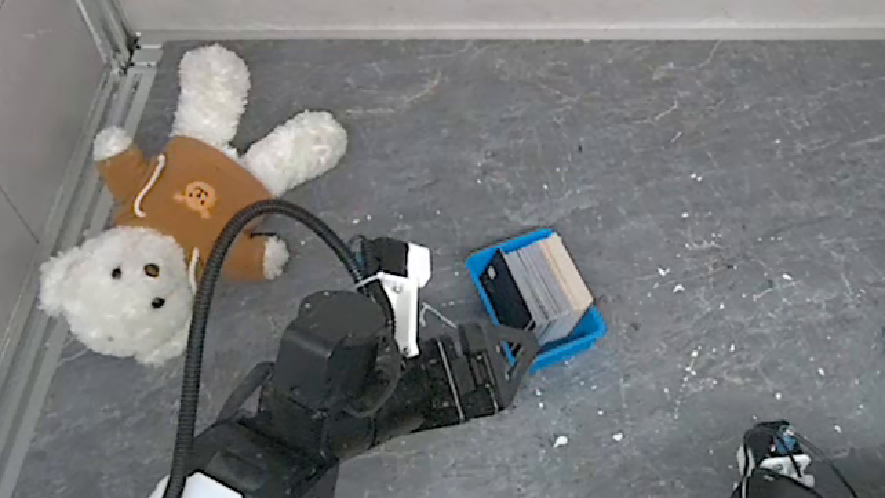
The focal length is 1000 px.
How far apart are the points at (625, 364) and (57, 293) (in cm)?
53.2
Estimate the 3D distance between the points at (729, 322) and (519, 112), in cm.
34.3
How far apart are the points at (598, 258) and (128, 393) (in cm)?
46.9
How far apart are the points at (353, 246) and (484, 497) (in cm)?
27.8
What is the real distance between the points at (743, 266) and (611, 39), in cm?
35.2
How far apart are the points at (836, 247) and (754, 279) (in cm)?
9.6
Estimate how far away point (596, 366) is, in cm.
96.0
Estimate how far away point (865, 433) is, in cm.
91.8
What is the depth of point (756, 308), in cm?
99.9
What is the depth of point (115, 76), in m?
1.26
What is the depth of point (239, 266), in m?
0.99
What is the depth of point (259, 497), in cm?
58.5
